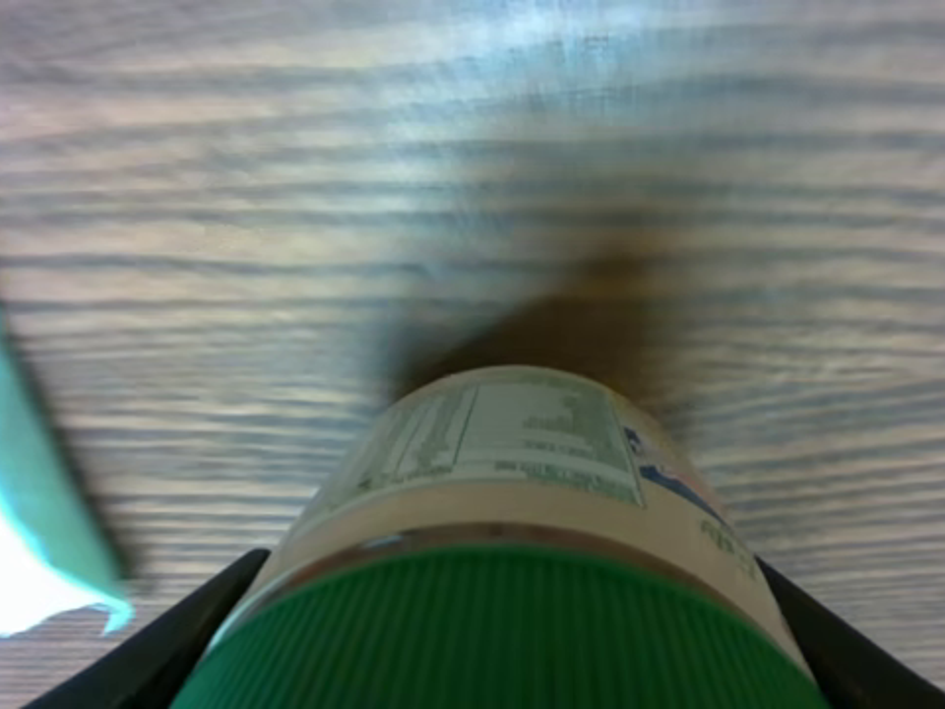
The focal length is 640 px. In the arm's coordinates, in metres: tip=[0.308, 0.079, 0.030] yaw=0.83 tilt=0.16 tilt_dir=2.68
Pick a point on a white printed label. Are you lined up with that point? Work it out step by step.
White printed label: at (510, 469)
Going straight down, the gripper lands at: (517, 464)
Gap right in the image ≈ 0.000 m
Gap up in the image ≈ 0.026 m
Image right, in the arm's axes = (cos(yaw), sin(yaw)) = (cos(0.83), sin(0.83)) = (0.675, 0.738)
Image up, in the arm's axes = (-sin(yaw), cos(yaw)) = (-0.738, 0.675)
Move = gap right × image right + gap up × image up = 0.000 × (0.675, 0.738) + 0.026 × (-0.738, 0.675) = (-0.019, 0.018) m
Target = tip + move = (0.308, 0.079) + (-0.019, 0.018) = (0.289, 0.097) m
Distance to move = √((-0.019)² + 0.018²) = 0.026 m
Lined up (within 0.02 m)? 0.026 ≥ 0.02, so no
